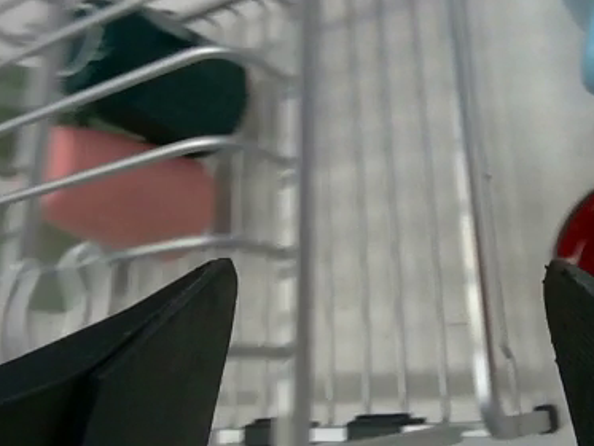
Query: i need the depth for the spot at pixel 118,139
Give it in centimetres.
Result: About 40.4 cm.
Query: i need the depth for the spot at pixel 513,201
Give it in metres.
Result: About 0.367 m.
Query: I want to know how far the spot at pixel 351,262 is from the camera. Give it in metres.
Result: About 0.428 m.
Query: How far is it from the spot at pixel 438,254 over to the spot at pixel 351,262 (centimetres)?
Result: About 6.7 cm.
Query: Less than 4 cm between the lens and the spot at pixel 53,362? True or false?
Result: False.
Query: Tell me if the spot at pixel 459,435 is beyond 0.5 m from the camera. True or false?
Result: False.
